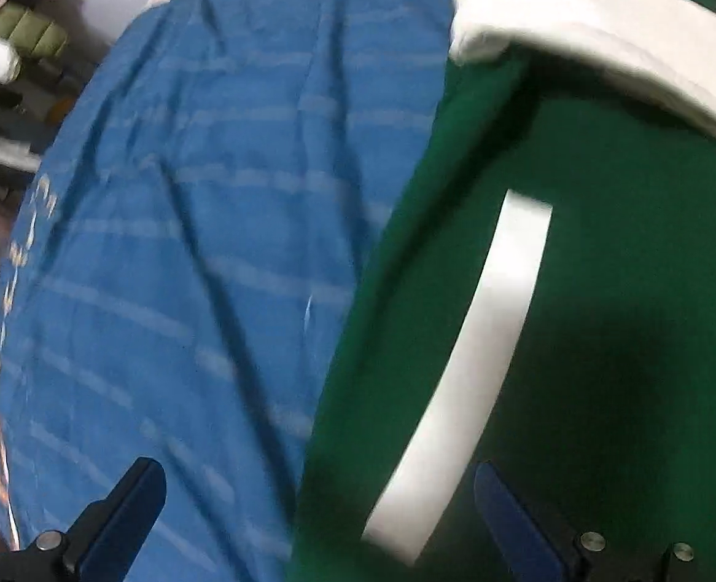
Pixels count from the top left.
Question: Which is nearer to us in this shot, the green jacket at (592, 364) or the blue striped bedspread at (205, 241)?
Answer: green jacket

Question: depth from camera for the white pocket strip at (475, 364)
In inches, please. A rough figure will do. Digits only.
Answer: 6

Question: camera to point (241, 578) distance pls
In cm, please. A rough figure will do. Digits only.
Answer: 16

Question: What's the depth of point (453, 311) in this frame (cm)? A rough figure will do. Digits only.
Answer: 16

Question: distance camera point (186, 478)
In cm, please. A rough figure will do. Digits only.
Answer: 18

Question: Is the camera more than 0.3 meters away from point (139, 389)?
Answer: no

